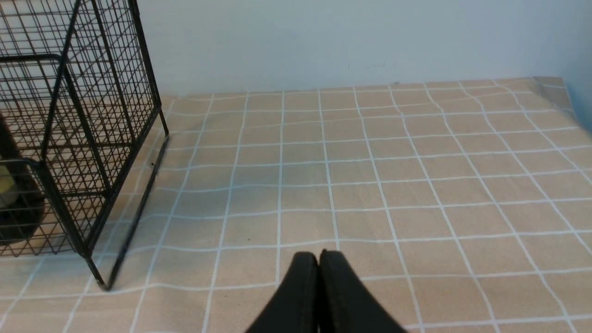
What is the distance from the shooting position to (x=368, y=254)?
332 millimetres

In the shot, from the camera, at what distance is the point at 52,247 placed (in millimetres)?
338

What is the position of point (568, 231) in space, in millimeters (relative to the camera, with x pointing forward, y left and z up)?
(345, -216, -47)

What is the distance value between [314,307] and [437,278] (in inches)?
9.76

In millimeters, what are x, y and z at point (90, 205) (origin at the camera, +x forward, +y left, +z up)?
(390, 198, -29)

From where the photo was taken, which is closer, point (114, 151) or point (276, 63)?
point (114, 151)

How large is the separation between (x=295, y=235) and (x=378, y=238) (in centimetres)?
6.9

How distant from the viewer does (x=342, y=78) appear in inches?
23.20

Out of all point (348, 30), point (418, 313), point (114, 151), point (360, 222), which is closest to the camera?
point (418, 313)

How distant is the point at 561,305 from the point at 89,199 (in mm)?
372

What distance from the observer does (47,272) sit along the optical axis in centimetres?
33.2

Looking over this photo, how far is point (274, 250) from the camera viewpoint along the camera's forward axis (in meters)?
0.340

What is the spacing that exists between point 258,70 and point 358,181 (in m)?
0.250

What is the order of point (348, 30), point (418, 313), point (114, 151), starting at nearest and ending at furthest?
1. point (418, 313)
2. point (114, 151)
3. point (348, 30)

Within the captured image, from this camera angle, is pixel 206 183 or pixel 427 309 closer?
pixel 427 309

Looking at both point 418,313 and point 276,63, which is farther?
point 276,63

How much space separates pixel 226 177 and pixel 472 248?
0.240m

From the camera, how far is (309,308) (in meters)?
0.085

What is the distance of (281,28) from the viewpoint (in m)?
0.545

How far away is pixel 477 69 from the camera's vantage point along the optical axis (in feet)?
1.923

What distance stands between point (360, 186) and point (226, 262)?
15.0cm

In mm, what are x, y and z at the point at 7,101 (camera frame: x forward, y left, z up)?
(585, 414, 101)

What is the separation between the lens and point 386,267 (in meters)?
0.321
